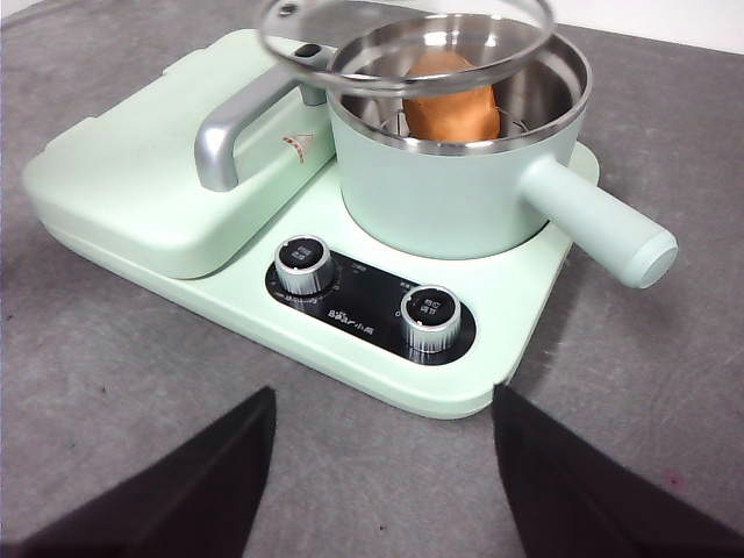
closer to fingertips, the small steamer near (448, 186) vs the potato near (448, 107) = small steamer
